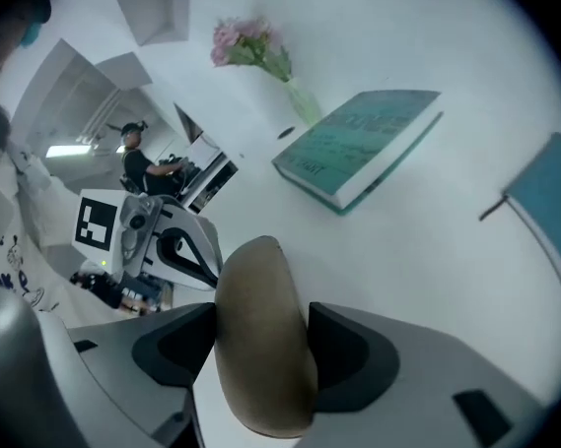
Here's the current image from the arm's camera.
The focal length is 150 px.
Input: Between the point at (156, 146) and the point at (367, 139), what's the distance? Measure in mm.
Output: ~3530 millimeters
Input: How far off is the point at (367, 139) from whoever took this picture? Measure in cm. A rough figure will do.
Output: It's 15 centimeters away.
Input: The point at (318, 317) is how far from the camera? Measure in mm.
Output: The point at (318, 317) sits about 74 millimeters away.
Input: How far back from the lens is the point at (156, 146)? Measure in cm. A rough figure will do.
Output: About 216 centimeters.
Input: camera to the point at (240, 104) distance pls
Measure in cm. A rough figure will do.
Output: Depth: 54 centimeters.
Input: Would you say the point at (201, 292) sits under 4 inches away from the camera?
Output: no
